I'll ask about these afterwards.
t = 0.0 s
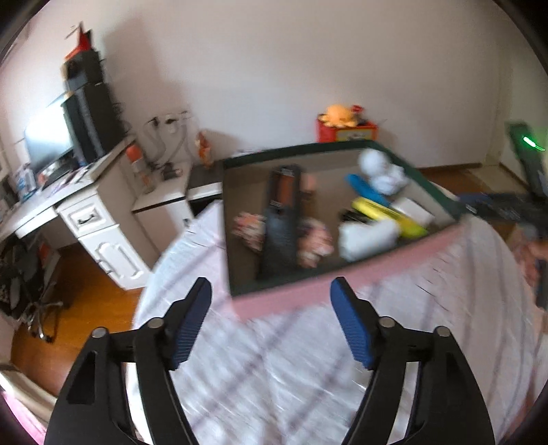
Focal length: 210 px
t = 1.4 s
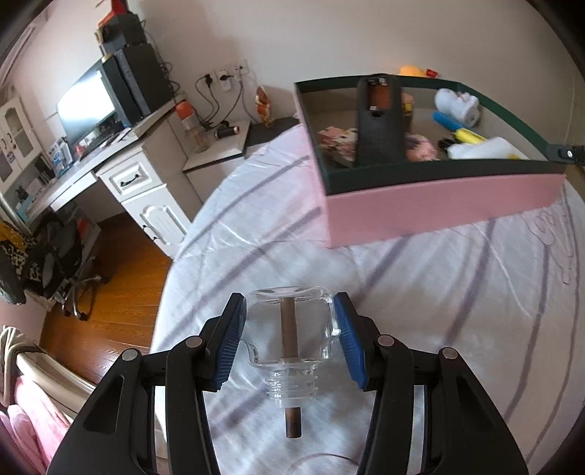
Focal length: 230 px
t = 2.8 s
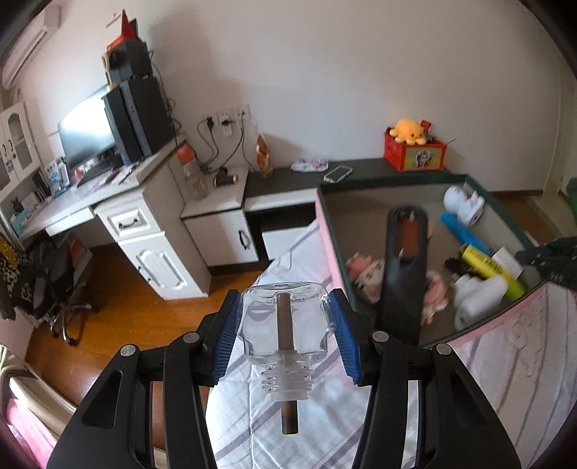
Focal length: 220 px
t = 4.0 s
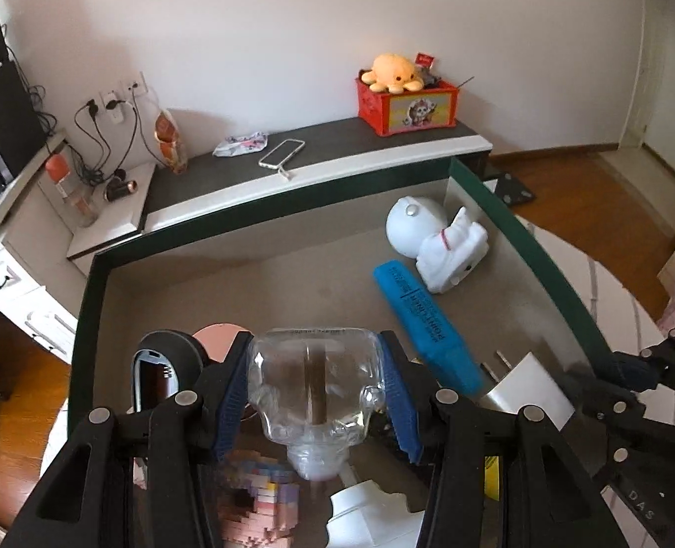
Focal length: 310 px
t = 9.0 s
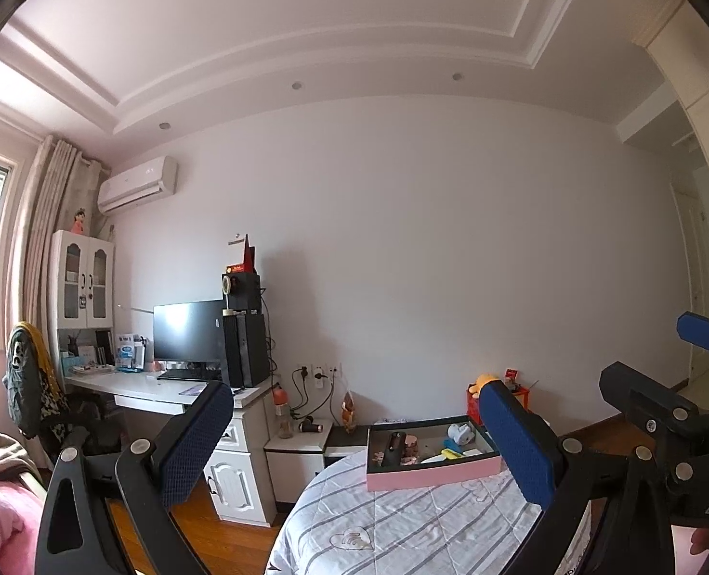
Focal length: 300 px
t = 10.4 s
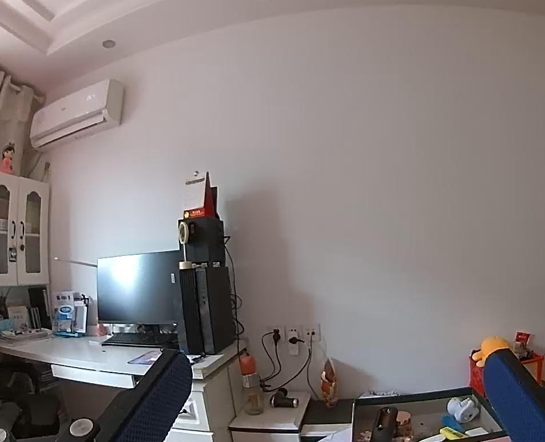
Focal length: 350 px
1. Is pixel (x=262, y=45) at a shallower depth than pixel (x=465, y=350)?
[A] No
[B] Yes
A
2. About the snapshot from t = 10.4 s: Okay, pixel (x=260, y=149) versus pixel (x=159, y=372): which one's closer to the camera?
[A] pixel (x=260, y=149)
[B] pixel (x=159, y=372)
B
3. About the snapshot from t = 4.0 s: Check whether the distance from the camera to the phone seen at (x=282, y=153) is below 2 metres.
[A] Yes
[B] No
A
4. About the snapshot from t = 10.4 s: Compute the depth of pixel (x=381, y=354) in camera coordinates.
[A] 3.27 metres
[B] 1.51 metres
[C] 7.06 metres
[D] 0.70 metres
B
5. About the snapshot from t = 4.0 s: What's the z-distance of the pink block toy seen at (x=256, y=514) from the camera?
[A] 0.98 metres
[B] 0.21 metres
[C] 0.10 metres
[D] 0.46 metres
C
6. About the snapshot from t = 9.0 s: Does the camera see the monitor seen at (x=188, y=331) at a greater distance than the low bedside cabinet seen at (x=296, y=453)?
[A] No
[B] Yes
B
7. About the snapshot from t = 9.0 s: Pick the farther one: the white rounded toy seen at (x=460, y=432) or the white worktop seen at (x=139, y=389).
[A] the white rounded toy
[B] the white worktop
B
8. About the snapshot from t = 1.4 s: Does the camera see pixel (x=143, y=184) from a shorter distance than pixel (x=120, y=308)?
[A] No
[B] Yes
B
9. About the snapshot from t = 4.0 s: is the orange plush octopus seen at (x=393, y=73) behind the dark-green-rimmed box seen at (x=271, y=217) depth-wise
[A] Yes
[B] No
A
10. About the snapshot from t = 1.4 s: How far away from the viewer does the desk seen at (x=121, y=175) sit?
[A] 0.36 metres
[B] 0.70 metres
B
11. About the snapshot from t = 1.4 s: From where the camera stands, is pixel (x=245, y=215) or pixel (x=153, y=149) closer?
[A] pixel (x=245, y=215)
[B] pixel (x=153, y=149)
A
